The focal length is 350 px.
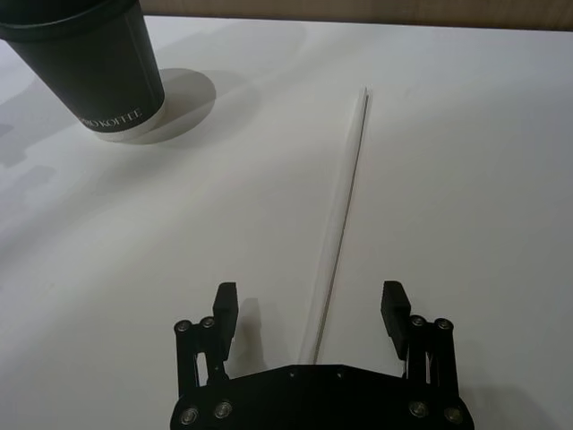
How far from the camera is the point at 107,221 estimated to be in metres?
0.226

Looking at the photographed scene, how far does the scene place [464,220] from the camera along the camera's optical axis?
0.211 meters

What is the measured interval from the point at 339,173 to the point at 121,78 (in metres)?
0.153

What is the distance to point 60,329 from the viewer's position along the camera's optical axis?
18.9cm

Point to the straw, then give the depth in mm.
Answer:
[346, 193], 227 mm

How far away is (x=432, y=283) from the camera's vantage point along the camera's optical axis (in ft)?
0.625

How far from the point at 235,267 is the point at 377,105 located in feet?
0.543

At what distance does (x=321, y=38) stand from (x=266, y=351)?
0.277m

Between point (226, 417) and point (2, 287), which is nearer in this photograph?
point (226, 417)

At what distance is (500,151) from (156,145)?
0.244 m

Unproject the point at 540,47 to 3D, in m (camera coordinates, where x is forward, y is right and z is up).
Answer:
(0.294, 0.213, 0.141)

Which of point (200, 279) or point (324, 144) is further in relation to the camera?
point (324, 144)

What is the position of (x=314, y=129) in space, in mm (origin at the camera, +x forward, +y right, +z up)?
(260, 20, 63)

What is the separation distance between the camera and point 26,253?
0.712ft

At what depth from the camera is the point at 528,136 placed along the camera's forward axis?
0.801ft

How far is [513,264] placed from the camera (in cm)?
19.3

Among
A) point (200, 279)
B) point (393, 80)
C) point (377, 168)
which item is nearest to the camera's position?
point (200, 279)

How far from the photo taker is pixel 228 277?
20.0cm
